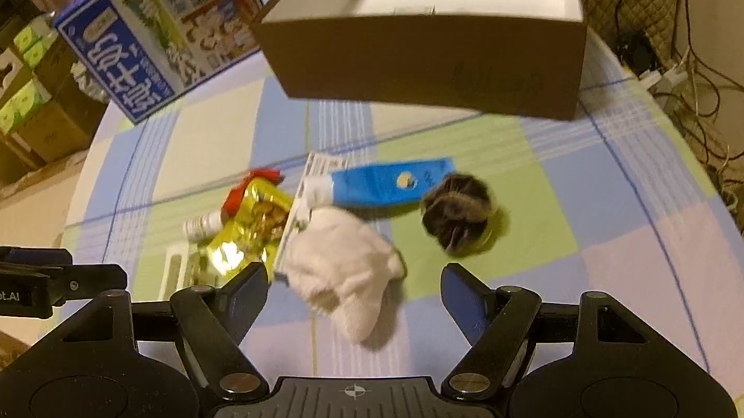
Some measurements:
- the blue tube seen at (391,184) vs the brown box seen at (487,4), which is further away
= brown box
- What does the brown scrunchie seen at (458,210) measure across? [millimeters] Leave out the unit.
= 57
- Between the brown scrunchie seen at (458,210) and the blue milk carton case seen at (170,16), which is nearer the lens?
= brown scrunchie
- What is the direct line distance between the brown box seen at (487,4) and the brown scrunchie seen at (458,210)? [millimeters] Leave out the unit.
= 366
